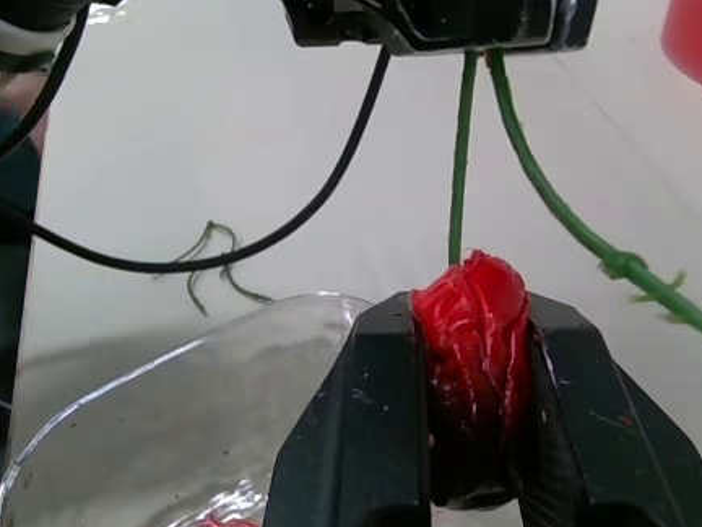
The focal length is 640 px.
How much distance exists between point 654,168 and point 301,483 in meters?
0.406

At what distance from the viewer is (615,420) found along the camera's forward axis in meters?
0.062

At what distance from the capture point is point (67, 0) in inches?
8.40

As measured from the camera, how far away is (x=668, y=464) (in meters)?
0.060

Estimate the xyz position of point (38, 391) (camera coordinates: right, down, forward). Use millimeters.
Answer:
(-153, 62, 326)

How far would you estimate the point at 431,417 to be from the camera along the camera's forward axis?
75 millimetres

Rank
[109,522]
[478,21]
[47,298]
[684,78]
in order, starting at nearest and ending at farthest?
[478,21], [109,522], [47,298], [684,78]

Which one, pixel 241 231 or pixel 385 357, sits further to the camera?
pixel 241 231

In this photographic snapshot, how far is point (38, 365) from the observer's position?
0.337 meters

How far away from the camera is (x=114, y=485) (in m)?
0.290

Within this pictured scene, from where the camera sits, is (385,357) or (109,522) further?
(109,522)

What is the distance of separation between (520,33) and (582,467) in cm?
4.5

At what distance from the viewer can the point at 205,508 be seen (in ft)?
0.908

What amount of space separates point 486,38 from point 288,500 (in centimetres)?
5.3

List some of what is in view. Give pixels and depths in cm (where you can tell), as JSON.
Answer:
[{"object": "stem", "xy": [462, 147]}, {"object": "cherry", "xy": [468, 324], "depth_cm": 7.6}]

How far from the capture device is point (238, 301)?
0.350 meters

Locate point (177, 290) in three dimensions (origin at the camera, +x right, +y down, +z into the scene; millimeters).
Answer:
(-94, 15, 359)

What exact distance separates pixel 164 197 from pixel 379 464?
37.7cm
